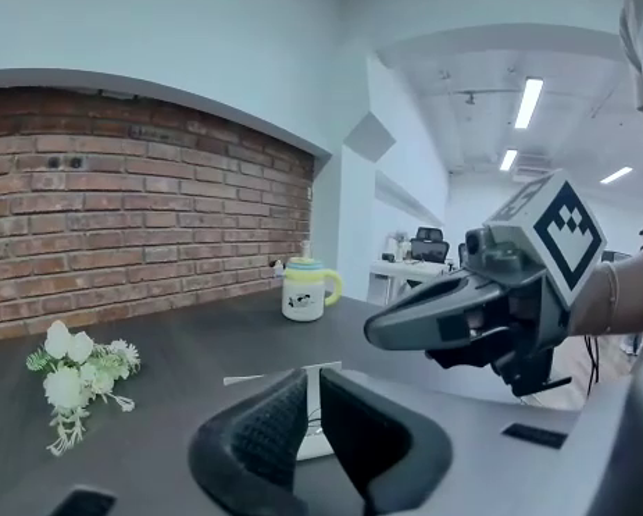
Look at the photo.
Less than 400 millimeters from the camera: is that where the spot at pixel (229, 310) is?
No
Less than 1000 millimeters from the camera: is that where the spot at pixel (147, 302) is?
Yes
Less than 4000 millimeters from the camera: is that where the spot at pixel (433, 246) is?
Yes
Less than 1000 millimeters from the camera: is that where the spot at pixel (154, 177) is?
Yes
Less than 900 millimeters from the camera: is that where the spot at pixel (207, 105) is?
Yes
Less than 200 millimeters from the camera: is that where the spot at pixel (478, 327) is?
Yes
